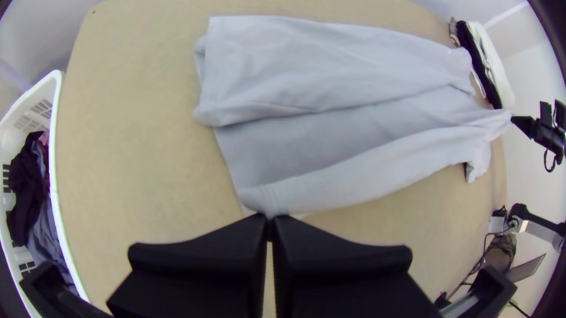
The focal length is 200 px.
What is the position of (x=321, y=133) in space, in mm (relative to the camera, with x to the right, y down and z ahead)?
(58, -32, 222)

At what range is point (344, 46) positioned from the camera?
23.6cm

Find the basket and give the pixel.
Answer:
(54, 176)

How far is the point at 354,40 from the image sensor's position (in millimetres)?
240

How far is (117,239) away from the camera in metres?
0.18

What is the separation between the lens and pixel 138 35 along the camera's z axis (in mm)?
200

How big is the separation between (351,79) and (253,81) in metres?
0.12

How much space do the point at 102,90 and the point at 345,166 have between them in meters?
0.30

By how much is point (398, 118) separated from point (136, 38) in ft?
1.27

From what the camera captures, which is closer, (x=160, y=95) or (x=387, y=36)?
(x=160, y=95)

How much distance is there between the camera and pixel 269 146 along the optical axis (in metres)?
0.21

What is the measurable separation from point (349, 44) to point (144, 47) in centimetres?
28.4

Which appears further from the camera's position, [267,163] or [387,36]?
[387,36]

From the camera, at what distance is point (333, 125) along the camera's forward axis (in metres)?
0.23

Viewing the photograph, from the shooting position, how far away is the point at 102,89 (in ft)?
0.61

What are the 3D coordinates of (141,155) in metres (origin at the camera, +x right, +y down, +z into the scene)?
(-0.139, -0.008, 0.191)

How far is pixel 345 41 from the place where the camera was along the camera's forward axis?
237 mm
